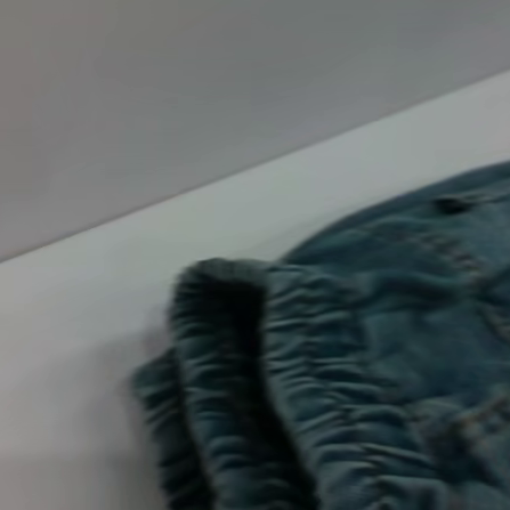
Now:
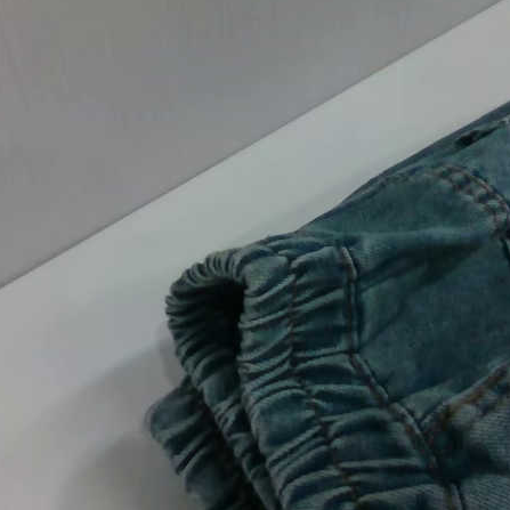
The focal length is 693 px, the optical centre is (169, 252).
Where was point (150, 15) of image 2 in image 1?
[200, 56]
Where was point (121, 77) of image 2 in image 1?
[164, 102]
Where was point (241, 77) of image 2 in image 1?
[257, 119]
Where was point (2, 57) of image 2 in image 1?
[78, 70]
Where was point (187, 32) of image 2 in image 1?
[225, 75]
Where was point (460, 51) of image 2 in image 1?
[435, 130]
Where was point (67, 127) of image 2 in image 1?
[111, 136]
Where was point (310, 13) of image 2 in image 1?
[323, 76]
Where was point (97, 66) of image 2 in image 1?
[148, 90]
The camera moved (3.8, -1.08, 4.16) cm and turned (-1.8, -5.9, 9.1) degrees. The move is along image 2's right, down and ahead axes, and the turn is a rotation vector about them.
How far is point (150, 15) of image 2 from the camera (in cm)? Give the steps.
Match in image 1: (200, 56)
Lens distortion: small
Corrected for the turn = (200, 56) rotated by (1.8, 5.9, -9.1) degrees = (239, 23)
Shift in x = 239 - 150 = 89 px
Pixels from centre = 239 - 169 = 70 px
Depth = (focal length × move right - pixels from centre × move ahead) / shift = (693 × 3.8 - 70 × 4.16) / 89 = (2633.4 - 291.2) / 89 = 2342.2 / 89 = 26.3 cm
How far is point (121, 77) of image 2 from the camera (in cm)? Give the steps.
Match in image 1: (164, 102)
Lens distortion: small
Corrected for the turn = (164, 102) rotated by (1.8, 5.9, -9.1) degrees = (210, 76)
Shift in x = 210 - 121 = 89 px
Pixels from centre = 210 - 169 = 41 px
Depth = (focal length × move right - pixels from centre × move ahead) / shift = (693 × 3.8 - 41 × 4.16) / 89 = (2633.4 - 170.56) / 89 = 2462.84 / 89 = 27.7 cm
